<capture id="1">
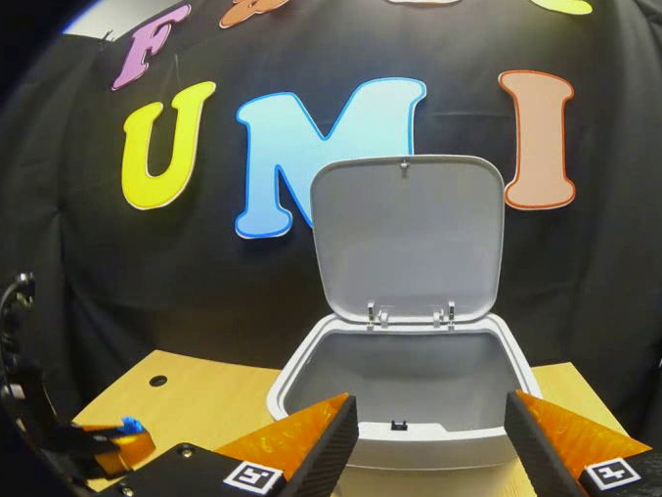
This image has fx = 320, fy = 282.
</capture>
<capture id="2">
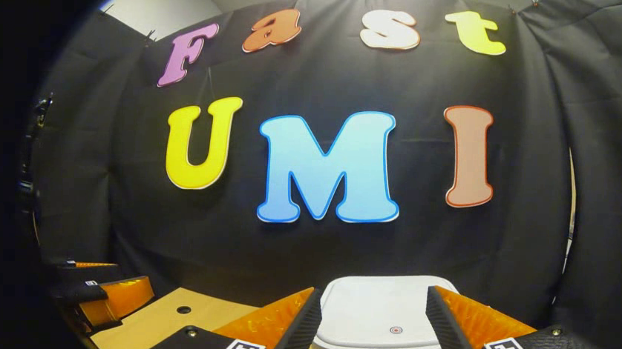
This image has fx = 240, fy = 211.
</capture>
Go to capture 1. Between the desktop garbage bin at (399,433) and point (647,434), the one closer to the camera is the desktop garbage bin at (399,433).
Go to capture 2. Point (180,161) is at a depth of 659 mm.
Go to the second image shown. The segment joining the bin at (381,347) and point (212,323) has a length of 590 mm.
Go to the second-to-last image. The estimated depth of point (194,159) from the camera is 582 mm.
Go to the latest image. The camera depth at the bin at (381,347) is 177 mm.
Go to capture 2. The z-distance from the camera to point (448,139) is 515 mm.
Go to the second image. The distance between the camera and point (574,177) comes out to 334 mm.
